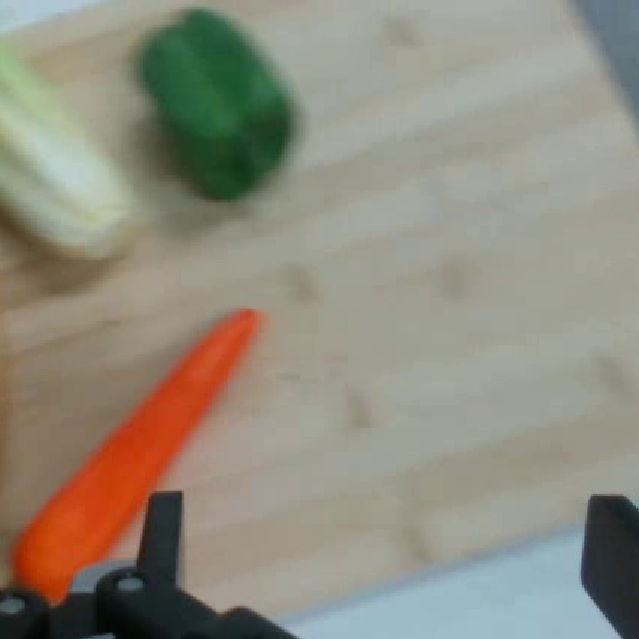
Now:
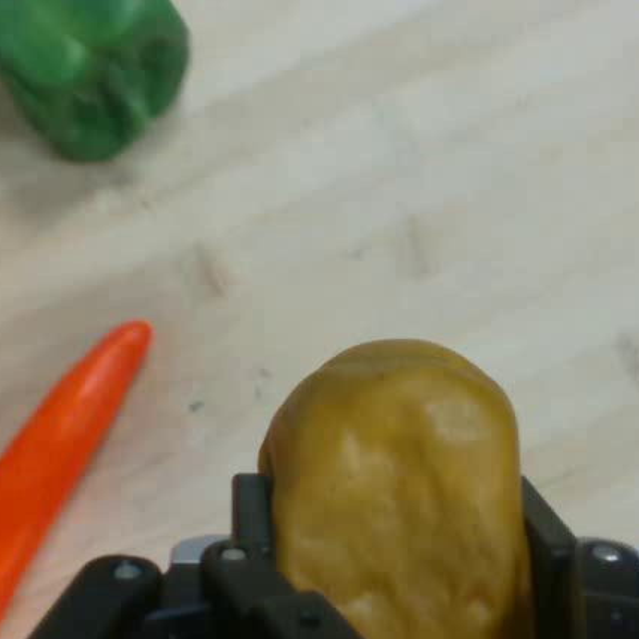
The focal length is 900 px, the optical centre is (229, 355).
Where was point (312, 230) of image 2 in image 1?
[379, 261]
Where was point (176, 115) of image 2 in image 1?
[288, 171]
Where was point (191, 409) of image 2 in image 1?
[283, 379]
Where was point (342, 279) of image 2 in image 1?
[398, 297]
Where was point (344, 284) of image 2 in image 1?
[399, 300]
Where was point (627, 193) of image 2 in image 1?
[608, 255]
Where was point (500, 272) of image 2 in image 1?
[512, 302]
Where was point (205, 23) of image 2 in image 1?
[315, 113]
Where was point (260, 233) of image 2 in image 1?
[342, 260]
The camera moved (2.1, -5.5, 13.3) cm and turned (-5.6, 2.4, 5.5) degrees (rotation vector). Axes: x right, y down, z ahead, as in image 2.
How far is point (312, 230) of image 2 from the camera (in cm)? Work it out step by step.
Match in image 1: (379, 261)
Lens distortion: small
Corrected for the turn = (379, 261) rotated by (5.6, -2.4, -5.5) degrees = (329, 159)
Shift in y = 159 - 230 = -71 px
Pixels from centre = 159 - 355 = -196 px
Depth = (focal length * move down - pixels from centre * move ahead) / shift = (900 * (-5.5) - (-196) * 13.3) / (-71) = (-4950 - (-2606.8)) / (-71) = -2343.2 / (-71) = 33.0 cm
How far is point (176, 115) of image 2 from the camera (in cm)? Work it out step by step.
Match in image 1: (288, 171)
Lens distortion: small
Corrected for the turn = (288, 171) rotated by (5.6, -2.4, -5.5) degrees = (229, 74)
Shift in x = 229 - 176 = 53 px
Pixels from centre = 229 - 229 = 0 px
Depth = (focal length * move right - pixels from centre * move ahead) / shift = (900 * 2.1 - 0 * 13.3) / 53 = (1890 - 0) / 53 = 1890 / 53 = 35.7 cm
